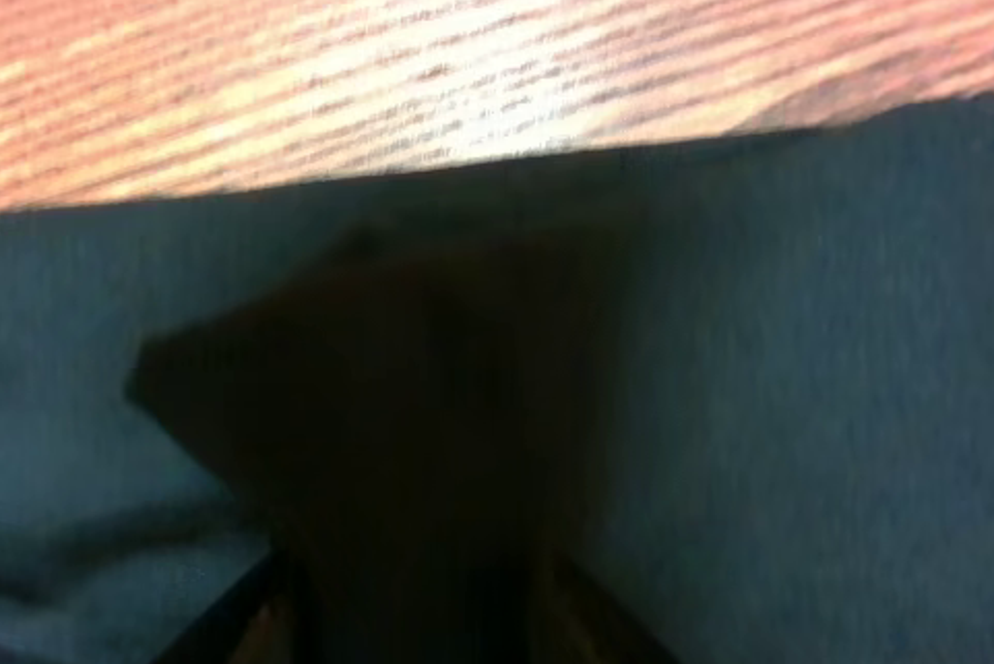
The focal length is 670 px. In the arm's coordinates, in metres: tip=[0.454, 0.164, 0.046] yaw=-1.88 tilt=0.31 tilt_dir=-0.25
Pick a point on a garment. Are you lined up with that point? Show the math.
Garment: pixel (831, 542)
Going straight down, the gripper lands at: (419, 494)
Offset right in the picture ≈ 0.080 m
Offset up in the picture ≈ -0.008 m
Picture right, in the arm's axes = (cos(yaw), sin(yaw)) = (cos(-1.88), sin(-1.88)) = (-0.304, -0.953)
Picture up, in the arm's axes = (-sin(yaw), cos(yaw)) = (0.953, -0.304)
Move = offset right × picture right + offset up × picture up = 0.080 × (-0.304, -0.953) + (-0.008) × (0.953, -0.304) = (-0.032, -0.074) m
New position = tip + move = (0.454, 0.164) + (-0.032, -0.074) = (0.422, 0.090) m
Length of the move = √((-0.032)² + (-0.074)²) = 0.081 m
Lined up (within 0.02 m)? 0.081 ≥ 0.02, so no
